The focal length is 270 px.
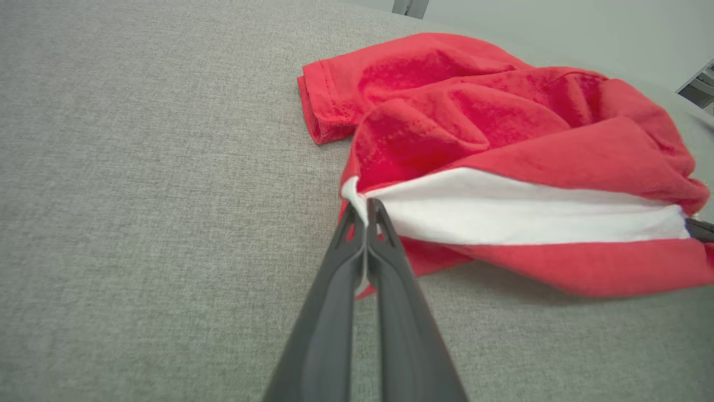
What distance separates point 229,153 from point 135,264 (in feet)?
0.221

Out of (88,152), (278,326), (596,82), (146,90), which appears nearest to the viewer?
(278,326)

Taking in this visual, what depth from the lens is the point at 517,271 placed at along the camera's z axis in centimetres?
11.8

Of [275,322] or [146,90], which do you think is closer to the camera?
[275,322]

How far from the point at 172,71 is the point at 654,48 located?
114.0cm

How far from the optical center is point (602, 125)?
14.5 cm

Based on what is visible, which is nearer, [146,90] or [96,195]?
[96,195]

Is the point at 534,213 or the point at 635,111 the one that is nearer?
the point at 534,213

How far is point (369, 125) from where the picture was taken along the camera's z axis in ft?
0.402

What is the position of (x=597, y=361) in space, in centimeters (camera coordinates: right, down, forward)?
(12.2, 8.7, 13.1)

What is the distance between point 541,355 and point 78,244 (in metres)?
0.215

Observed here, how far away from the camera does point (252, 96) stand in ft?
0.573

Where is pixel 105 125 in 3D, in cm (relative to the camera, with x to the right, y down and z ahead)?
(-13.8, -3.6, 14.1)

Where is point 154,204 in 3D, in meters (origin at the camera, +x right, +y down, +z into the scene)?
(-0.095, 0.006, 0.123)

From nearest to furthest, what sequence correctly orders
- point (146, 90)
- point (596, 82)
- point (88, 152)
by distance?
point (88, 152) < point (146, 90) < point (596, 82)

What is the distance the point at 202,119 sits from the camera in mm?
156

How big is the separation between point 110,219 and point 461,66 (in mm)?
224

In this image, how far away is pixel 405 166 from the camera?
0.417 feet

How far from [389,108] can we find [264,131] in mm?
81

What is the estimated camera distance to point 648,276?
12.5 centimetres

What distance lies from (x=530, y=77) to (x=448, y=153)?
133mm

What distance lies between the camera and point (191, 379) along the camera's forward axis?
0.312 ft

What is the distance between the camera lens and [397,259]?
0.075 m
